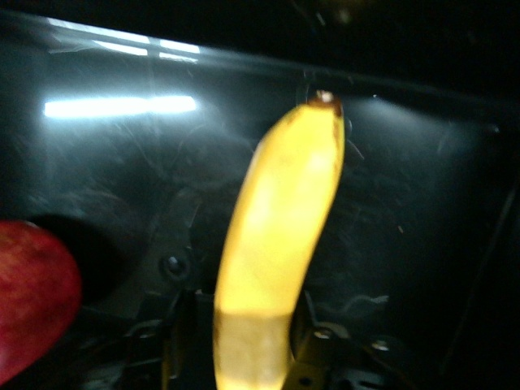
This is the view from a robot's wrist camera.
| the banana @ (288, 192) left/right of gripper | Right |
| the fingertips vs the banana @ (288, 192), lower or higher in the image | Lower |
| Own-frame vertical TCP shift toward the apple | Up |
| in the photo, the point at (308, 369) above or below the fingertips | Below |
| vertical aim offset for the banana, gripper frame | Up: 2.7 inches |
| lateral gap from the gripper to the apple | Left: 3.3 inches |
